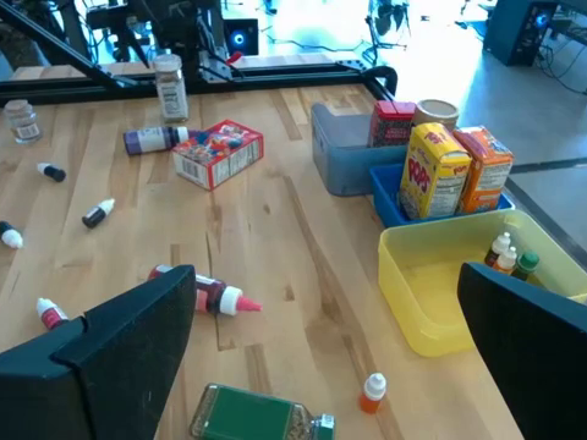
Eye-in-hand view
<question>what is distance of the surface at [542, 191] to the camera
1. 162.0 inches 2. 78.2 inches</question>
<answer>2. 78.2 inches</answer>
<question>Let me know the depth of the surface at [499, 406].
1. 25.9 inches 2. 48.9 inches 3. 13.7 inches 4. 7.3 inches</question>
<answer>3. 13.7 inches</answer>
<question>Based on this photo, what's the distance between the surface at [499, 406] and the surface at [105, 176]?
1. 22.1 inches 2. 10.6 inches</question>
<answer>1. 22.1 inches</answer>
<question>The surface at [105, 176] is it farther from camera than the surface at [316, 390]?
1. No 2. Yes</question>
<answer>2. Yes</answer>
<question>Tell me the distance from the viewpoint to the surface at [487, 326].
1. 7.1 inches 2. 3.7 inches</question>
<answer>2. 3.7 inches</answer>
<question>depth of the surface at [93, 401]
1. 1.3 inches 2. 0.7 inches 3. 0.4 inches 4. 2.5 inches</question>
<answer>4. 2.5 inches</answer>
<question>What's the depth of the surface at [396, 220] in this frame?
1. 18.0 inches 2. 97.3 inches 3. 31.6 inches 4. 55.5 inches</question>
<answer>1. 18.0 inches</answer>
